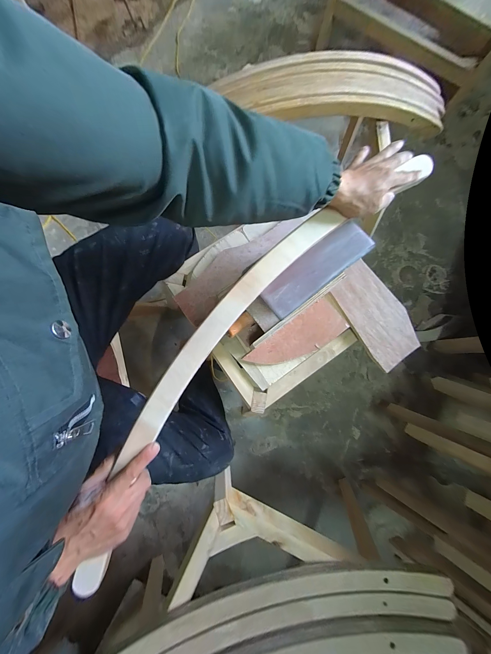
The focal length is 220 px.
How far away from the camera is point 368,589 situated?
1.514 ft

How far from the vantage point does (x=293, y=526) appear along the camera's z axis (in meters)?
0.517

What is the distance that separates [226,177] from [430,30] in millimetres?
1692

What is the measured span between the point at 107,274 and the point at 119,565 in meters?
1.121

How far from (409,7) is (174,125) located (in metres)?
1.751

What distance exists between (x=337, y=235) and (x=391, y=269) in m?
0.838

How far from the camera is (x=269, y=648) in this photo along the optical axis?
432 millimetres

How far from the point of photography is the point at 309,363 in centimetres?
56.4

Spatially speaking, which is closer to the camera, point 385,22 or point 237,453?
point 237,453

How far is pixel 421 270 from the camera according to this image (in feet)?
3.405

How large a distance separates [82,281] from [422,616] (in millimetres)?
963

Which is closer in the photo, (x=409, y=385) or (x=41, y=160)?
(x=41, y=160)

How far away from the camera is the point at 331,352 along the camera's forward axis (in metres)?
0.568

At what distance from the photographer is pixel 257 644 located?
0.441 metres

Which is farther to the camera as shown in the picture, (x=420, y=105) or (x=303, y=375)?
(x=420, y=105)

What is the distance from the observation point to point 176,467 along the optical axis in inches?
17.53

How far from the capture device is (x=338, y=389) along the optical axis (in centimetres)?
92.4

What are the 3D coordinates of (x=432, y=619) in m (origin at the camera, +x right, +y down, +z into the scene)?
(0.383, 0.600, 0.449)

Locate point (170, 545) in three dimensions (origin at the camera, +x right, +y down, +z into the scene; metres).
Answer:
(-0.291, 0.844, 0.846)

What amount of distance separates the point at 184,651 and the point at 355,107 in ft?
4.600

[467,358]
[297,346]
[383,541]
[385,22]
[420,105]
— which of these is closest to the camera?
[297,346]

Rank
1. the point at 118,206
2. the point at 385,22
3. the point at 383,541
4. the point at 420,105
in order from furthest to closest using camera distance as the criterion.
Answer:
1. the point at 385,22
2. the point at 383,541
3. the point at 420,105
4. the point at 118,206

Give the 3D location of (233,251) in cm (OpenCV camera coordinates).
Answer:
(-3.2, -20.0, 57.7)
